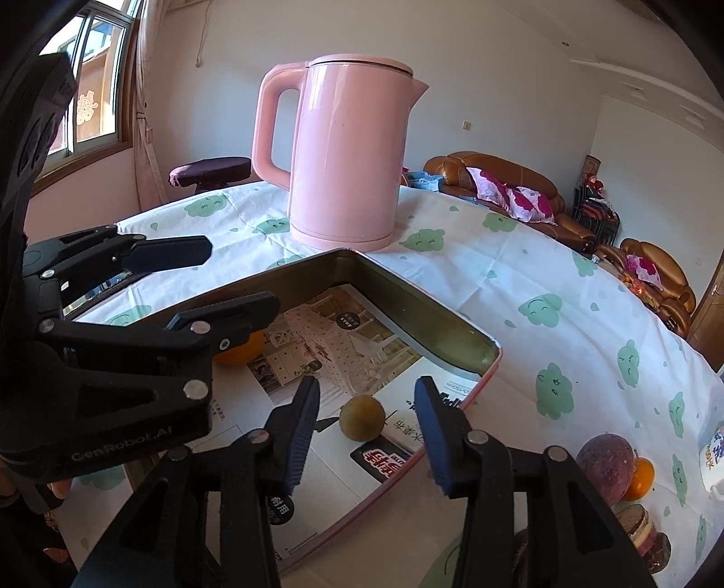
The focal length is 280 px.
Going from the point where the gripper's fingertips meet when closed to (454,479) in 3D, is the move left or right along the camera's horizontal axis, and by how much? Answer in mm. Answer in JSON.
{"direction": "right", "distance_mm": 23}

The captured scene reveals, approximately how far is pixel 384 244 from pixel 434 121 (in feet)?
8.358

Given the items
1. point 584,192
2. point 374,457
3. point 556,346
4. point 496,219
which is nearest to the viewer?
point 374,457

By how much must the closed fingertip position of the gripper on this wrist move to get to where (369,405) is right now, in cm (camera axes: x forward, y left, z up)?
(0.8, -0.1, -1.1)

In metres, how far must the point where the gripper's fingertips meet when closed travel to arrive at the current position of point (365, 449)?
0.040

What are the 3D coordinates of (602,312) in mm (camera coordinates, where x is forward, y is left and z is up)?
(254, -298, -1)

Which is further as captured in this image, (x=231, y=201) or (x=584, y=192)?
(x=584, y=192)

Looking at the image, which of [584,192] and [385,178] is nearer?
[385,178]

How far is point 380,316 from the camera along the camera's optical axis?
0.225m

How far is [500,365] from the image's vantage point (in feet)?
0.672

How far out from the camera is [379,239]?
327 mm

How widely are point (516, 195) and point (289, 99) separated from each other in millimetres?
2168

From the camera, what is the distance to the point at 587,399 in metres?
0.181

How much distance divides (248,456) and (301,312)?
0.529ft

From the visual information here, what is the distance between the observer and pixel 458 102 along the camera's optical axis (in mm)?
2026

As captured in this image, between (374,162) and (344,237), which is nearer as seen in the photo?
(374,162)

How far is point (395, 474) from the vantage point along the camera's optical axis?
0.299 ft

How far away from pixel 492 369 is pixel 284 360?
13.1cm

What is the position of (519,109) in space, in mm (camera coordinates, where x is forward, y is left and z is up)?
(2141, -1732, 2280)

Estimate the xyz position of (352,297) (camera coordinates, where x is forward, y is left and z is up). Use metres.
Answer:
(0.236, 0.011, 0.012)

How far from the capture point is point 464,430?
8.0 centimetres

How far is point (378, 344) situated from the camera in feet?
0.671

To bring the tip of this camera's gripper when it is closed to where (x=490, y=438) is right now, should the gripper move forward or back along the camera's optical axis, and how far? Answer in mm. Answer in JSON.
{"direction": "back", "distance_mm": 57}

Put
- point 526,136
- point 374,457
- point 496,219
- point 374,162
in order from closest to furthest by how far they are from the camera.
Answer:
point 374,457 → point 374,162 → point 496,219 → point 526,136

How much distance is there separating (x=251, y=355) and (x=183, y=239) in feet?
0.278

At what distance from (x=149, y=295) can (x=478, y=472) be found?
0.936ft

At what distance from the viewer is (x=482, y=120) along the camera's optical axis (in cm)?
218.0
